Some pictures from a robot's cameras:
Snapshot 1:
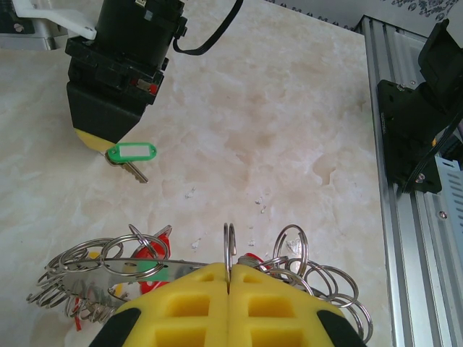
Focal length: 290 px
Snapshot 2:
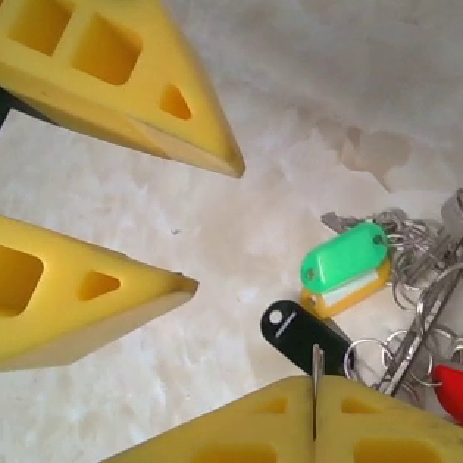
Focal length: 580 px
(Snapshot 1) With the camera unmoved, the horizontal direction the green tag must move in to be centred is right.
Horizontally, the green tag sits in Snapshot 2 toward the right.
